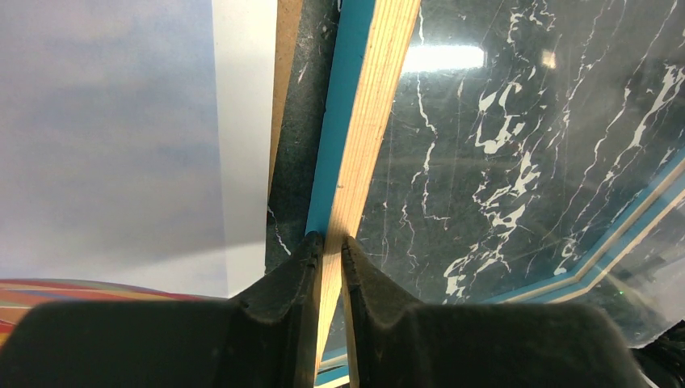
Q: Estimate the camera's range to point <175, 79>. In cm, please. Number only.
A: 9.7
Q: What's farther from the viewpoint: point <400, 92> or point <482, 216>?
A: point <482, 216>
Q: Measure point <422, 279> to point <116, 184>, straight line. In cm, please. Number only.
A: 19.6
